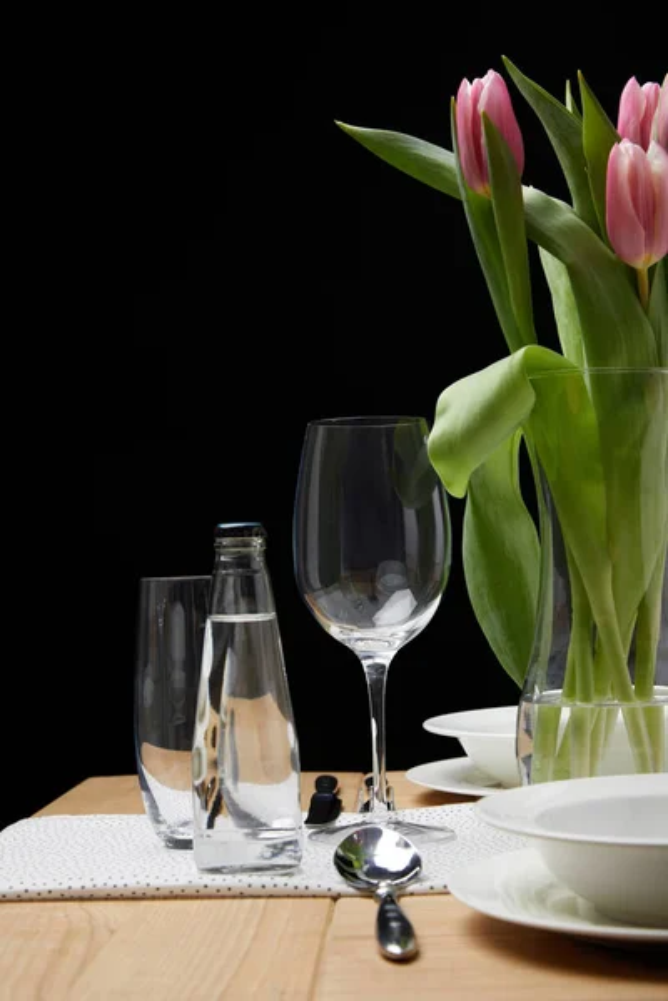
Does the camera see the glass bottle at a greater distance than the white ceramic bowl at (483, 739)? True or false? False.
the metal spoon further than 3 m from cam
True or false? False.
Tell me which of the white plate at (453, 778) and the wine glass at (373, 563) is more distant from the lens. The white plate.
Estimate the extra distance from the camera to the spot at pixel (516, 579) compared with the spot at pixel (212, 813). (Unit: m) 0.20 m.
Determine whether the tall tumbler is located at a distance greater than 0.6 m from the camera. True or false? True.
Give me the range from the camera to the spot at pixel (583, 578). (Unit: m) 1.23 m.
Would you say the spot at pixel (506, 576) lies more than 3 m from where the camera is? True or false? False.
